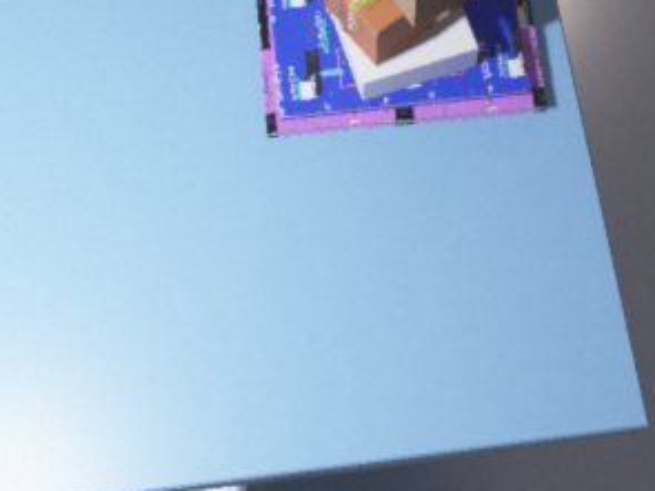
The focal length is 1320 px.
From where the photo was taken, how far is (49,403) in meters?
0.973

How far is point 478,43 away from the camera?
103.3 cm

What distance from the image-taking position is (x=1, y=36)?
1.070 m

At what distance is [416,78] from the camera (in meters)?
1.013

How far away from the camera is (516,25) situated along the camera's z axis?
1.036 metres

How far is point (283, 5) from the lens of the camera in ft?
3.440
